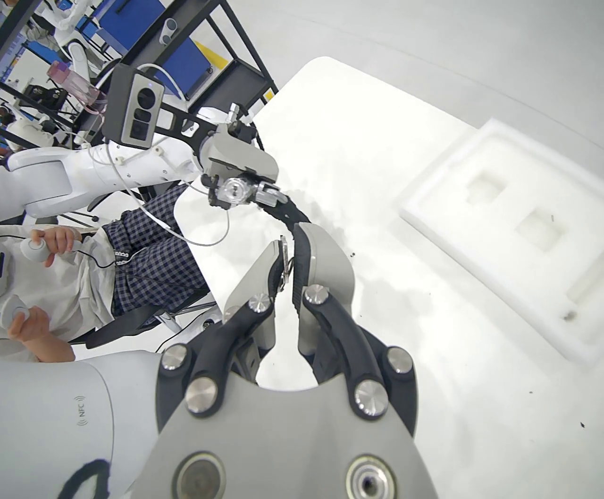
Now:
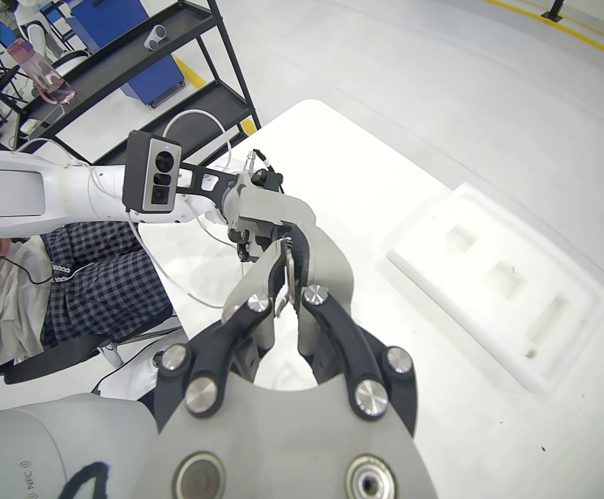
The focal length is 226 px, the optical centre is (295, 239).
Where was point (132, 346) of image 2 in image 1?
[187, 315]
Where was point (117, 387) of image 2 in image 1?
hidden
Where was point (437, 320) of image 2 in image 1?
[458, 281]
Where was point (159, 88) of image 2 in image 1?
[189, 80]
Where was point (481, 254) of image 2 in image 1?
[512, 203]
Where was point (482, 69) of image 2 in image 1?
out of view
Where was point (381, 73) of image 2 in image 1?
[412, 12]
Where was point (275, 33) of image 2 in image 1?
out of view
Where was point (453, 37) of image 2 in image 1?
out of view
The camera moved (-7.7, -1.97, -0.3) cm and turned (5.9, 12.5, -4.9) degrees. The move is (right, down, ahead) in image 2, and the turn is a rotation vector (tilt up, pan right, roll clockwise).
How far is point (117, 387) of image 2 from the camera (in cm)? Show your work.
Match in image 1: hidden, so can't triangulate
Depth by eye ≈ 65.7 cm
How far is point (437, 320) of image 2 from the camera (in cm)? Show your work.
Match in image 1: (458, 281)
Lens distortion: too large to triangulate
Depth by eye ≈ 36.9 cm
